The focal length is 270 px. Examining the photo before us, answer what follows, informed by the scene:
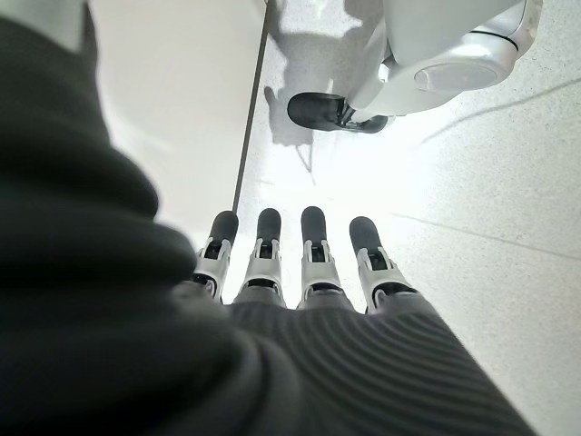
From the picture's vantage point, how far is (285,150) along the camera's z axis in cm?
54.0

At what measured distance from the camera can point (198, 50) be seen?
0.319 metres

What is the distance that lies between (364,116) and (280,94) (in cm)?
17.1

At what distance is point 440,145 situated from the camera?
485mm

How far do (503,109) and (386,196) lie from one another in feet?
0.772

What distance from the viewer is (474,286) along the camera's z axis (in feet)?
1.666

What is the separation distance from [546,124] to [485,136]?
97 mm

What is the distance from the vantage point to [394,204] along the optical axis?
51.7cm

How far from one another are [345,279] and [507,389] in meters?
0.370

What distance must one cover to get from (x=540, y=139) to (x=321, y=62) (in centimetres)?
39.8

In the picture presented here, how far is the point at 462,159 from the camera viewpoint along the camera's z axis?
481mm

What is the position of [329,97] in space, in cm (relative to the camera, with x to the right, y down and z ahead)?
(11.0, -21.7, 47.8)

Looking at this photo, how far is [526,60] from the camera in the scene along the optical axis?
1.439 ft

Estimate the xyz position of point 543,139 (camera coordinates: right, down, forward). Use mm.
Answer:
(470, -137, 450)

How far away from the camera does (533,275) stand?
0.480 m

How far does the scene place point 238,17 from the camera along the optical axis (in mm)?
364

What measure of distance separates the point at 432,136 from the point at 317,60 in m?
0.251

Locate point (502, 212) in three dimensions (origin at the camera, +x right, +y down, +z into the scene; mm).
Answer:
(420, -14, 480)
